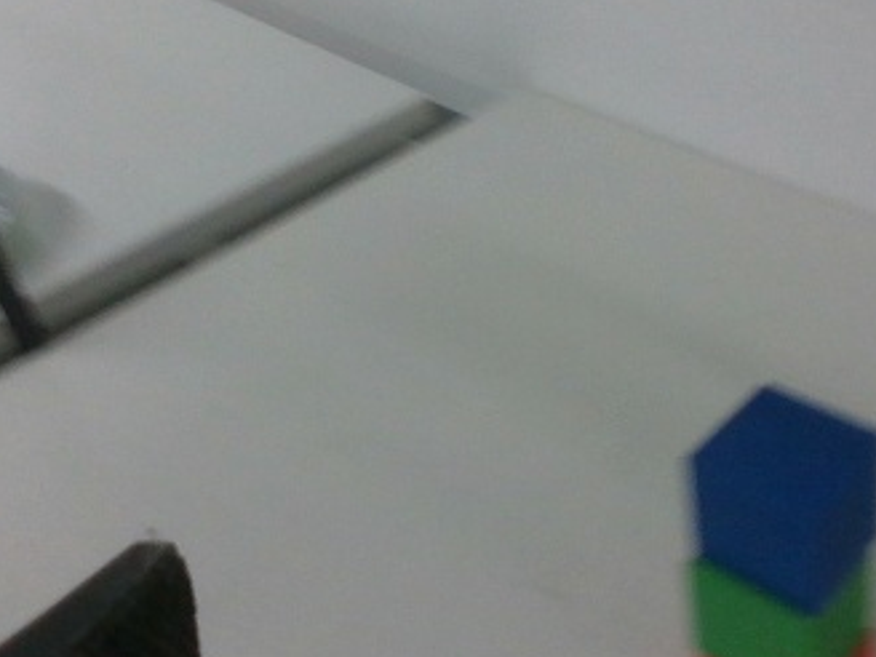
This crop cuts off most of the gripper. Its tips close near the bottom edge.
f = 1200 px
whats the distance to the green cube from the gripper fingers It measures 34.0 cm.
